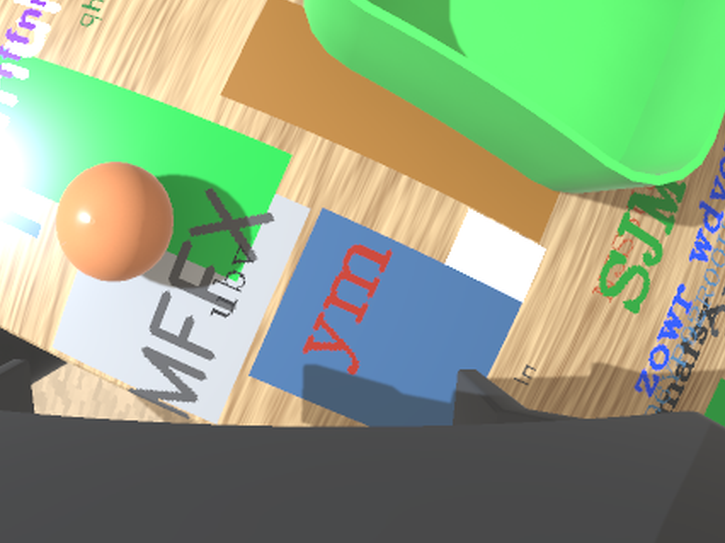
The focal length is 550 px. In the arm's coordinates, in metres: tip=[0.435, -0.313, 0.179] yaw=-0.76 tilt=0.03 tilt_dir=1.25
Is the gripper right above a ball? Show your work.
Ball: at (114, 222)
Going straight down, the gripper lands at: (261, 341)
Gap right in the picture ≈ -0.044 m
Gap up in the picture ≈ 0.046 m
Picture right, in the arm's axes = (cos(yaw), sin(yaw)) = (cos(-0.76), sin(-0.76)) = (0.725, -0.689)
Picture up, in the arm's axes = (-sin(yaw), cos(yaw)) = (0.689, 0.725)
Move = gap right × picture right + gap up × picture up = -0.044 × (0.725, -0.689) + 0.046 × (0.689, 0.725) = (0.000, 0.064) m
Goal = tip + move = (0.435, -0.313) + (0.000, 0.064) = (0.435, -0.249) m
Length of the move = √(0.000² + 0.064²) = 0.064 m
Lined up (within 0.02 m)? 0.064 ≥ 0.02, so no
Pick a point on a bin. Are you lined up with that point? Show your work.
Bin: at (545, 21)
Going straight down, the gripper lands at: (261, 341)
Gap right in the picture ≈ 0.116 m
Gap up in the picture ≈ 0.135 m
Picture right, in the arm's axes = (cos(yaw), sin(yaw)) = (cos(-0.76), sin(-0.76)) = (0.725, -0.689)
Picture up, in the arm's axes = (-sin(yaw), cos(yaw)) = (0.689, 0.725)
Move = gap right × picture right + gap up × picture up = 0.116 × (0.725, -0.689) + 0.135 × (0.689, 0.725) = (0.177, 0.018) m
Goal = tip + move = (0.435, -0.313) + (0.177, 0.018) = (0.612, -0.295) m
Length of the move = √(0.177² + 0.018²) = 0.178 m
Lined up (within 0.02 m)? 0.178 ≥ 0.02, so no
